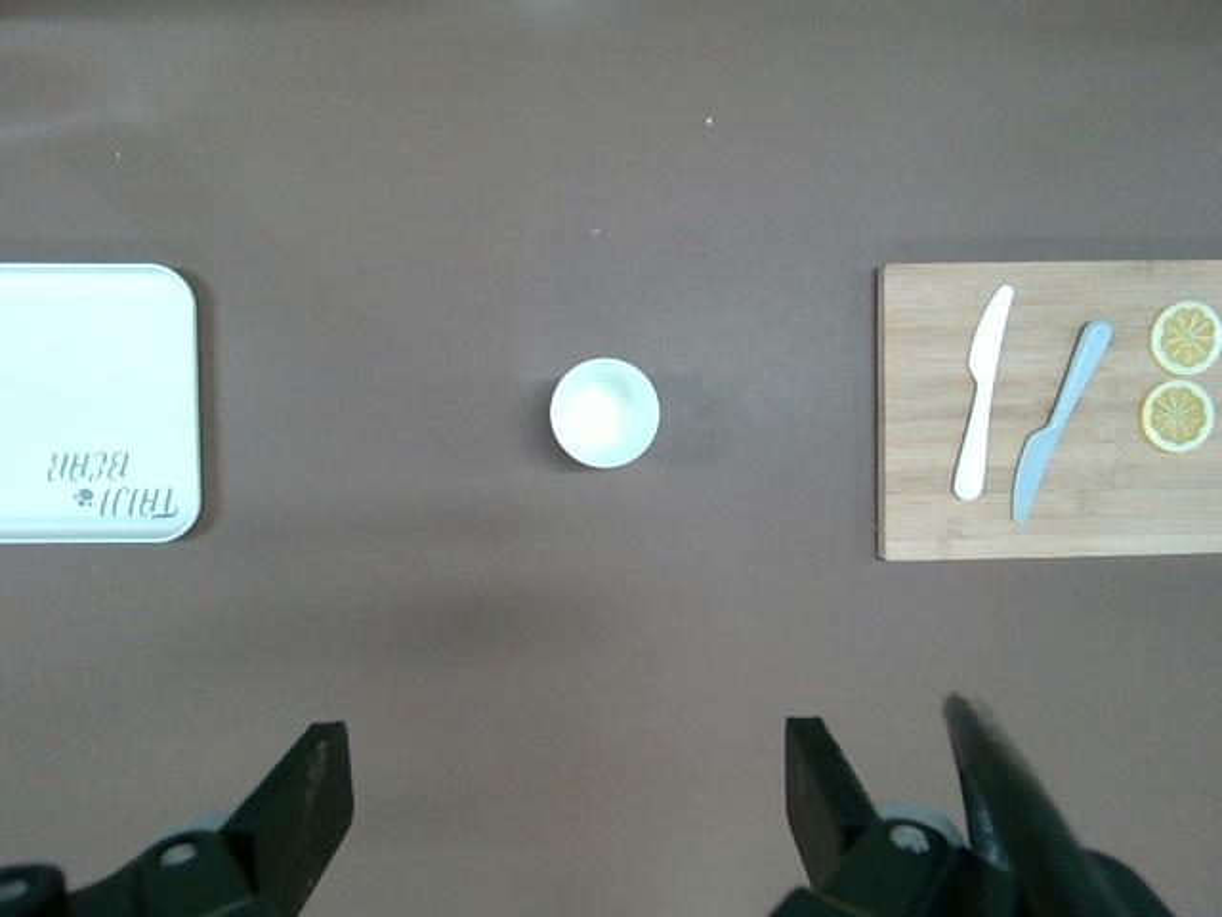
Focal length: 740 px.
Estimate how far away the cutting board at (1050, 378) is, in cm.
59.9
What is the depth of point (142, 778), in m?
0.604
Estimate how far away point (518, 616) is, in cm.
60.4
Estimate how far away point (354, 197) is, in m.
0.588
